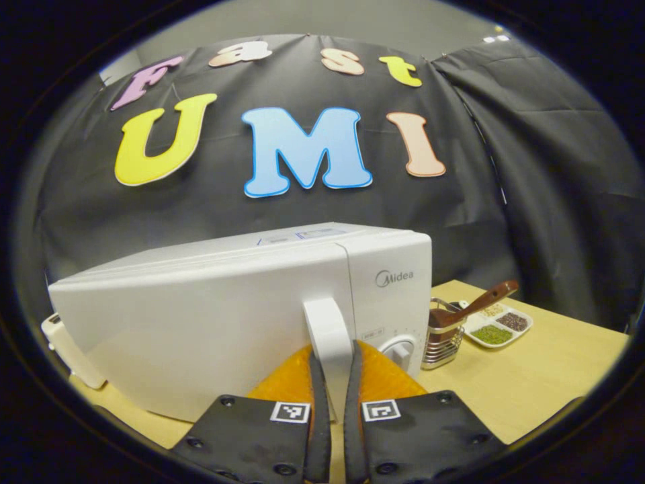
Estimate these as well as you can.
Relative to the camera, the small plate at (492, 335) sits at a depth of 28.1 cm.
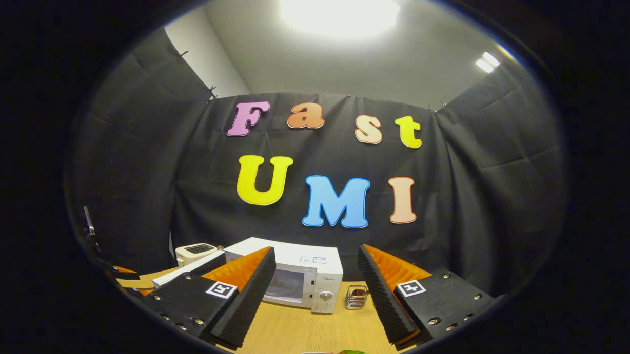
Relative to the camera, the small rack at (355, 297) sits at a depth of 44.1 cm.
